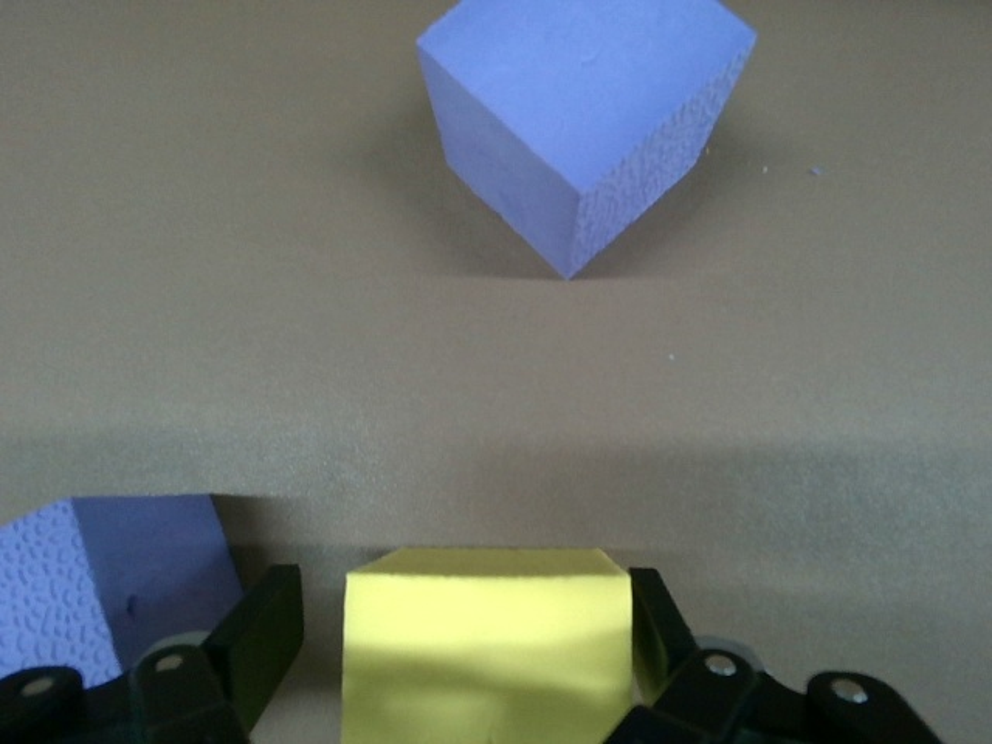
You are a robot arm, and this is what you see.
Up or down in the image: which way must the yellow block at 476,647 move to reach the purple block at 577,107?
up
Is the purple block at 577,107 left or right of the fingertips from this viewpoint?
right
